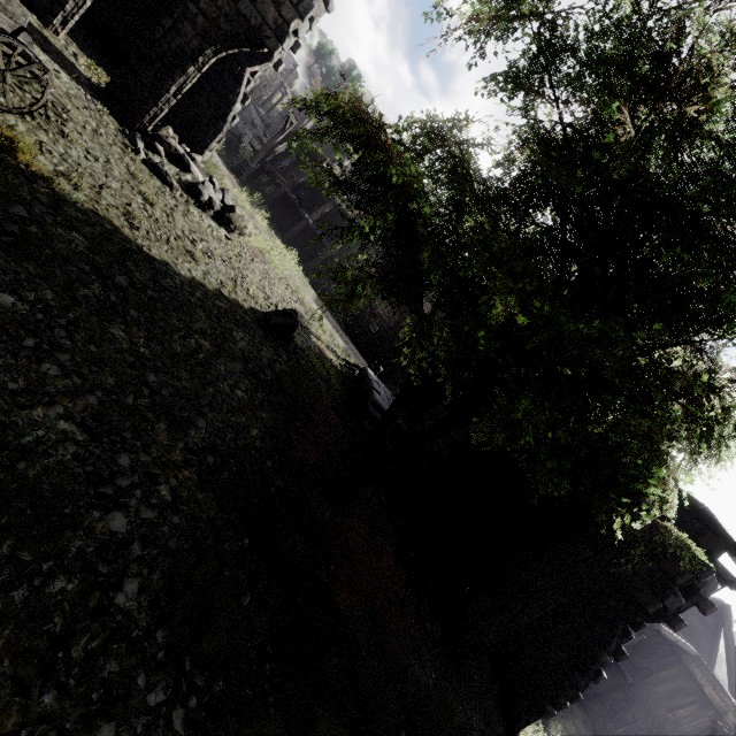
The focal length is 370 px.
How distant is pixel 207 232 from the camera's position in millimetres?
11602

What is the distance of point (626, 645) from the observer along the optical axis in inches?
666

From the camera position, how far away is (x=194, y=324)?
7.90 metres

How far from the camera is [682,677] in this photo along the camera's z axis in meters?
16.4

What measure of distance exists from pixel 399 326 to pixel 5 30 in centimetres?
2366

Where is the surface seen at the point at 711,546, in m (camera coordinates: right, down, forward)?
(6.94, 3.61, 7.44)

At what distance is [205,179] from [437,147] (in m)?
8.16

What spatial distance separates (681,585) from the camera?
758 centimetres

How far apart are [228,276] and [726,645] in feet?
104

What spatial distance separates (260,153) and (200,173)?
35.5ft

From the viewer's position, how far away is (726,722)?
1461 centimetres

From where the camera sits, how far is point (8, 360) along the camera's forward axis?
4.14 metres

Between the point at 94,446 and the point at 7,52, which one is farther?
the point at 7,52

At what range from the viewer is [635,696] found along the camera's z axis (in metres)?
16.9

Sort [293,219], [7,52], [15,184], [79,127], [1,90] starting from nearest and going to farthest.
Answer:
[15,184] → [7,52] → [1,90] → [79,127] → [293,219]

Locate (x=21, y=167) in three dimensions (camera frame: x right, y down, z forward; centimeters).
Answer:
(-576, -333, 611)

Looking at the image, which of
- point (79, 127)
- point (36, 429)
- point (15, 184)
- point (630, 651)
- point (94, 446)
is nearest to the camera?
point (36, 429)

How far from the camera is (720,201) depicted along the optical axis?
4707 mm

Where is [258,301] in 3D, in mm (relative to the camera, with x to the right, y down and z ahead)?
(-3537, -2130, 11852)

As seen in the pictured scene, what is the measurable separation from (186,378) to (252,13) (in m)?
10.3

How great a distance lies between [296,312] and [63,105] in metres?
6.92

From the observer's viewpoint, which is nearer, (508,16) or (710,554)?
(508,16)
